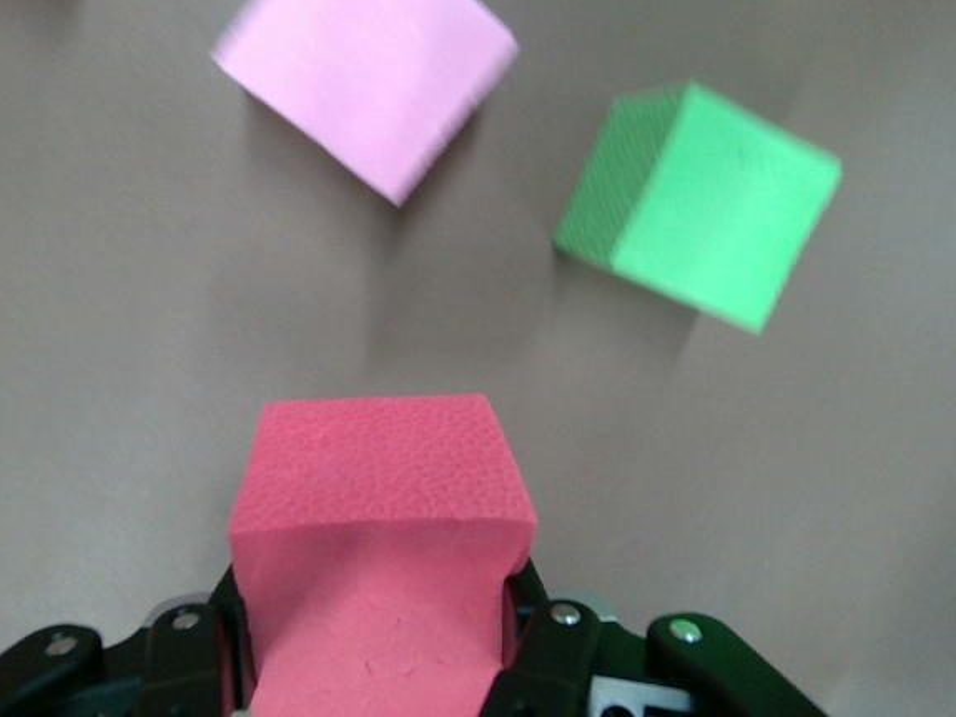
the green block width estimate (cm)	8.2
camera depth of the green block (cm)	20.4
